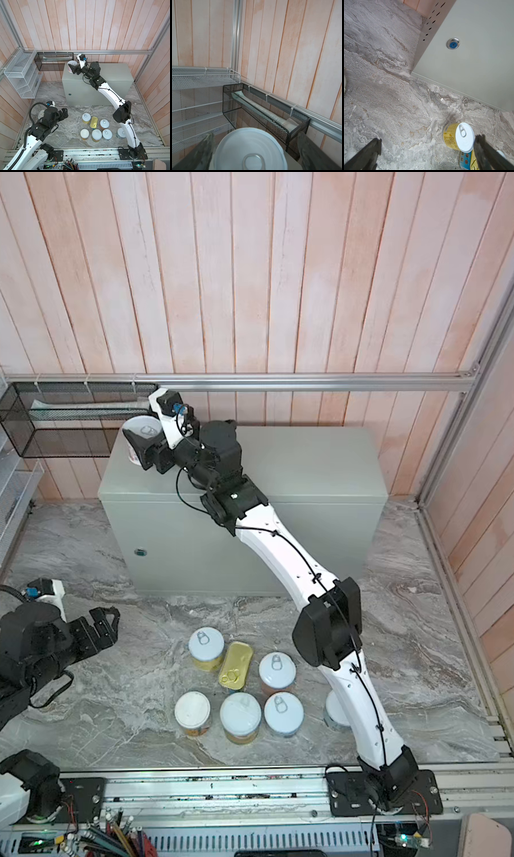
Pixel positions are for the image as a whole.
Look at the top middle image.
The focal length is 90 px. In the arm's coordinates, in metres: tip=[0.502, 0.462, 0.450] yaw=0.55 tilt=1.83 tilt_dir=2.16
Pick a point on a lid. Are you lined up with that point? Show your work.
Lid: pixel (248, 148)
Going straight down, the gripper lands at: (251, 157)
Gap right in the image: about -0.005 m
Gap up in the image: about 0.010 m
Image right, in the arm's axes = (cos(yaw), sin(yaw)) = (cos(0.55), sin(0.55)) = (0.853, 0.523)
Image up, in the arm's axes = (-sin(yaw), cos(yaw)) = (-0.523, 0.853)
Move = gap right * image right + gap up * image up = -0.005 * (0.853, 0.523) + 0.010 * (-0.523, 0.853) = (-0.009, 0.006) m
Target = tip + move = (0.502, 0.462) + (-0.009, 0.006) = (0.493, 0.468) m
Distance to move = sqrt((-0.009)^2 + 0.006^2) = 0.011 m
Lined up (within 0.02 m)? 0.011 < 0.02, so yes
